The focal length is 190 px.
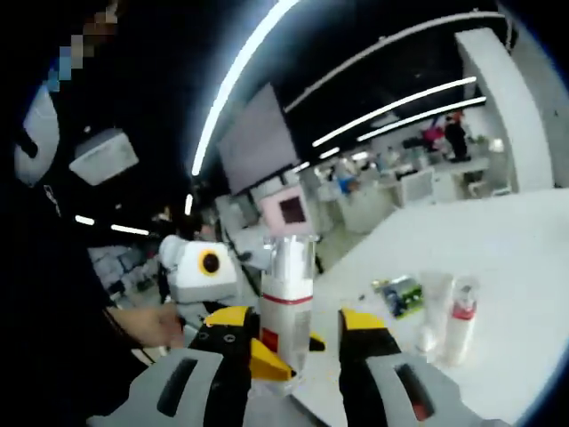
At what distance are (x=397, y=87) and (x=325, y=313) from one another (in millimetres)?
4692

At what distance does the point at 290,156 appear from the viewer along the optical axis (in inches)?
24.41

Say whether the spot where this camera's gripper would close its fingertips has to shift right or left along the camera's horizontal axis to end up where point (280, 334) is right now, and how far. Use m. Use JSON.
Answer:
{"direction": "left", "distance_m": 0.021}

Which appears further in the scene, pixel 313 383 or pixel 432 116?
pixel 432 116

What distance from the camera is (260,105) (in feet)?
2.133

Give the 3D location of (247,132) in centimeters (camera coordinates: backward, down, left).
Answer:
(-76.3, -40.1, 21.7)

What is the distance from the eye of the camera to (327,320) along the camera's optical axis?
1.503 feet

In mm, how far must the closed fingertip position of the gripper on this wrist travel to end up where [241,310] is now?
54

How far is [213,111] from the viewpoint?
2.025 meters

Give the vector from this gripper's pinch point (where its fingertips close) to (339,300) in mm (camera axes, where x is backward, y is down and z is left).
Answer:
(-401, 181, -120)

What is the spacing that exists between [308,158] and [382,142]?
221.4 centimetres

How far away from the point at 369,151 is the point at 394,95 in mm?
1766

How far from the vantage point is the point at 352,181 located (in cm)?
307.0

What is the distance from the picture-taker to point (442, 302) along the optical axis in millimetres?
186

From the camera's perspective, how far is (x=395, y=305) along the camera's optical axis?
0.393 meters

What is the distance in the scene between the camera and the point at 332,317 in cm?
46.3

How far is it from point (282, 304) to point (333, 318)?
427mm

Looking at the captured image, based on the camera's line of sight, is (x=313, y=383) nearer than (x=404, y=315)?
Yes

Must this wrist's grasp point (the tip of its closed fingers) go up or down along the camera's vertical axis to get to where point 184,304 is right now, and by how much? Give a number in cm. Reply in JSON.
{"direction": "down", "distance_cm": 2.6}

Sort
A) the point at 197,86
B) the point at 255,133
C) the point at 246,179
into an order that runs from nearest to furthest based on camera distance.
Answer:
the point at 255,133
the point at 246,179
the point at 197,86

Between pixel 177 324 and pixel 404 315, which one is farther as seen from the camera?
pixel 404 315

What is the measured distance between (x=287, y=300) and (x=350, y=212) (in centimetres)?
310.9

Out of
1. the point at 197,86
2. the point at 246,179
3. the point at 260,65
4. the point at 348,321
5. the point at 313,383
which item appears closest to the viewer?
the point at 348,321

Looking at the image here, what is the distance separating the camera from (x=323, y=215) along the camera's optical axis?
3847mm

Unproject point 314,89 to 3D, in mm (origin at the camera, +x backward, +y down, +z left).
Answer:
(-2632, -2264, -314)

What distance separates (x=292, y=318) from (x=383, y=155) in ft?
17.352

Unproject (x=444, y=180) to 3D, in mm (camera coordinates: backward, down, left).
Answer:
(-1712, -507, -1797)
